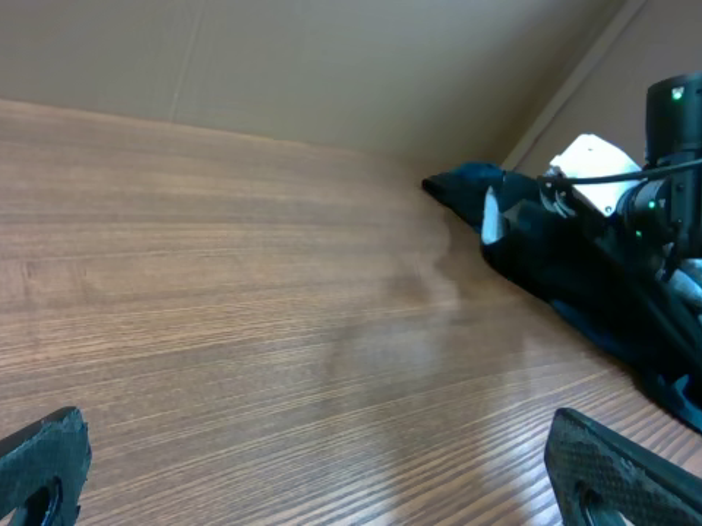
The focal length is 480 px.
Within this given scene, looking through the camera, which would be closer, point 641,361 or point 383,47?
point 641,361

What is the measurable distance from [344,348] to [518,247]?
0.334m

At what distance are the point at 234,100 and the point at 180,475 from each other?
1.683 ft

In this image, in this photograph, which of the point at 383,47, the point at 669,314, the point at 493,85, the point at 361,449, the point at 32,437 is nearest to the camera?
the point at 32,437

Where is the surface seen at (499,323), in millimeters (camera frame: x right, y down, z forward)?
(163, 67, 536)

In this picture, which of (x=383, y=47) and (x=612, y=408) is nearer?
(x=612, y=408)

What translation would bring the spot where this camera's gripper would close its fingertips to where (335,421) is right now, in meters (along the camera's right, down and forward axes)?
(-0.004, 0.076, 0.235)

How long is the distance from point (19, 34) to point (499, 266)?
0.618m

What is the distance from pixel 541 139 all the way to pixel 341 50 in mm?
558

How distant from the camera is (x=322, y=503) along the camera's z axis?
27.7 centimetres

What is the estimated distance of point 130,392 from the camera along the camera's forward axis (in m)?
0.281

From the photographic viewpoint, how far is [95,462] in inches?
9.43

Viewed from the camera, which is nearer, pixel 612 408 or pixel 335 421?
pixel 335 421

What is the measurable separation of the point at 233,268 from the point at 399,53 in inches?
19.13

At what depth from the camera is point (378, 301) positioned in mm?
473

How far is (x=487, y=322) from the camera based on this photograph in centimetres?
52.8

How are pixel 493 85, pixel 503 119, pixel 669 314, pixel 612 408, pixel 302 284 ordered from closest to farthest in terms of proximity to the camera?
1. pixel 302 284
2. pixel 612 408
3. pixel 669 314
4. pixel 493 85
5. pixel 503 119

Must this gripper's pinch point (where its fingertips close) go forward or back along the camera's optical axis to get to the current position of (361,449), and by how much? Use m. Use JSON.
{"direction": "forward", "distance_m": 0.225}

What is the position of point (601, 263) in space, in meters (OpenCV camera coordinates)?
(0.300, 0.001, 0.585)

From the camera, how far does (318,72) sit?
678mm

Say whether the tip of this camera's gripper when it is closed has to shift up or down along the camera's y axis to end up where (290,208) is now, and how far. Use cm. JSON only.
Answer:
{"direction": "up", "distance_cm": 9.8}

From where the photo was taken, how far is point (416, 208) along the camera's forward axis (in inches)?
28.18

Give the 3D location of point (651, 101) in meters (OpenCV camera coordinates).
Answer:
(0.244, -0.132, 0.398)

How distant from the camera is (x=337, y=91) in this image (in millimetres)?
716

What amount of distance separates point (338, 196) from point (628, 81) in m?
0.647

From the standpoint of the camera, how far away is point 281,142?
70.3cm

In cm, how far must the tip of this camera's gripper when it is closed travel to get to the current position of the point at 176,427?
21.4
